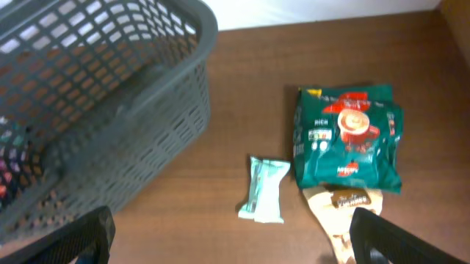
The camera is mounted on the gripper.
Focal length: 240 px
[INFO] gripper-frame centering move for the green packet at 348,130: Right 21 cm; down 11 cm
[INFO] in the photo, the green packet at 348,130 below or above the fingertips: Above
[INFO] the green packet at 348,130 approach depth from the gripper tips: 33 cm
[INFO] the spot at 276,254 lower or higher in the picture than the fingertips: Lower
